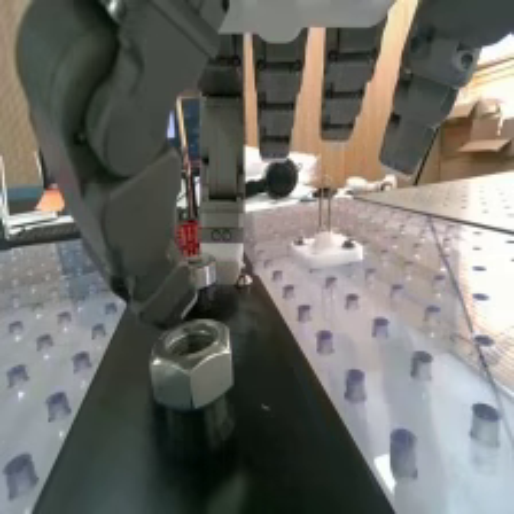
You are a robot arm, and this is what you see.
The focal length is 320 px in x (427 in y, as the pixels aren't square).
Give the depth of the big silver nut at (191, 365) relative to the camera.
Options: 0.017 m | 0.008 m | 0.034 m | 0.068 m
0.068 m
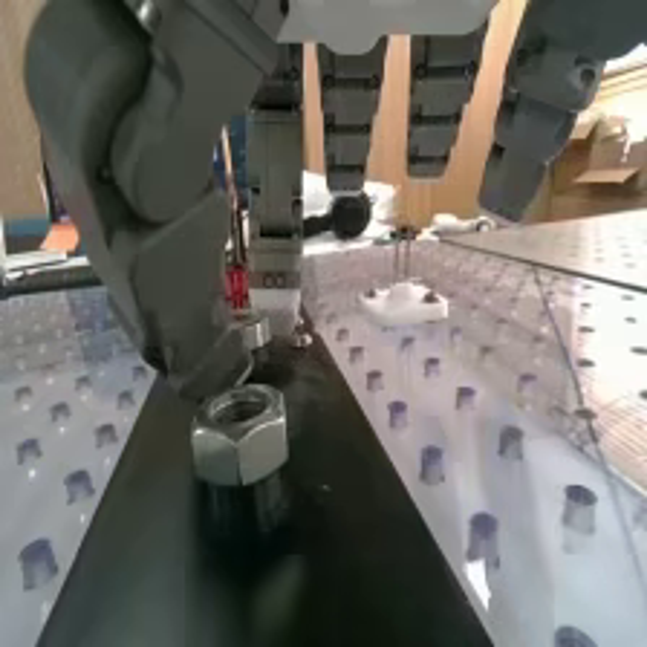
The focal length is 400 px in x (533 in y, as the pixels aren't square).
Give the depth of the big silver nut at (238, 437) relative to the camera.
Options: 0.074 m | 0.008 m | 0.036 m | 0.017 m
0.074 m
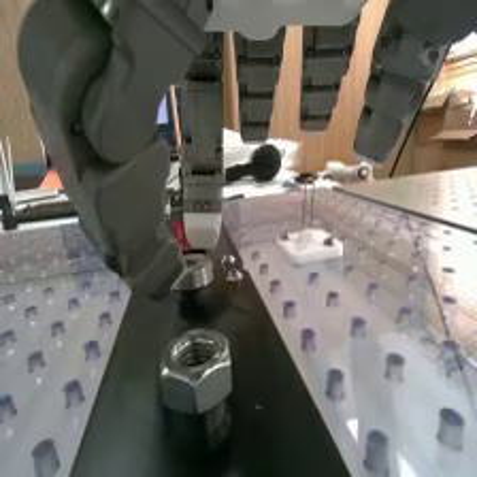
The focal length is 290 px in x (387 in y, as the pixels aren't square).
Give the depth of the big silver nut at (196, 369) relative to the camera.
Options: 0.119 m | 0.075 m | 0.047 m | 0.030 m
0.075 m
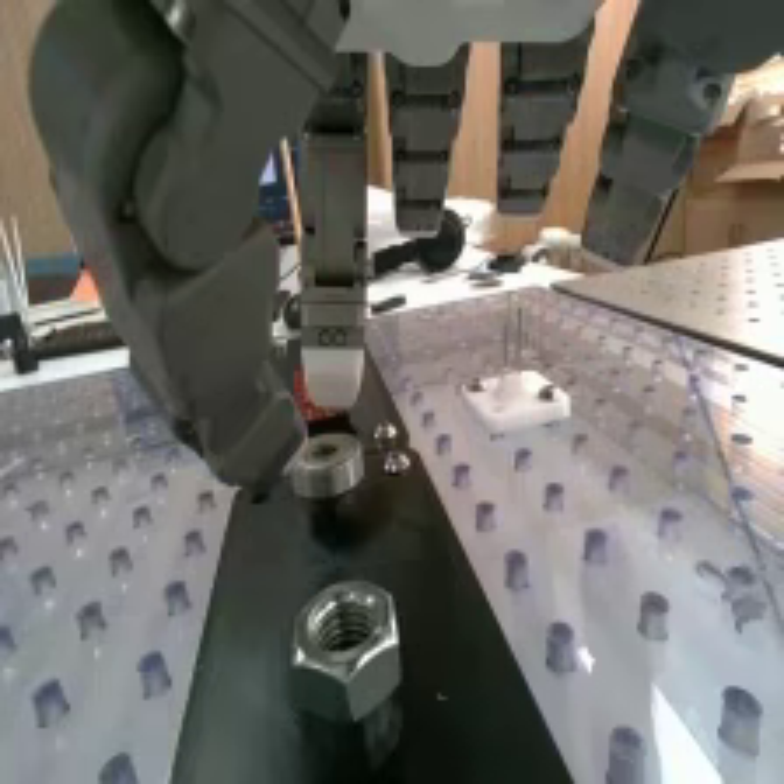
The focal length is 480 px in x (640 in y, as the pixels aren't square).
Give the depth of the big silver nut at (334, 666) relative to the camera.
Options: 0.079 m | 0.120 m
0.079 m
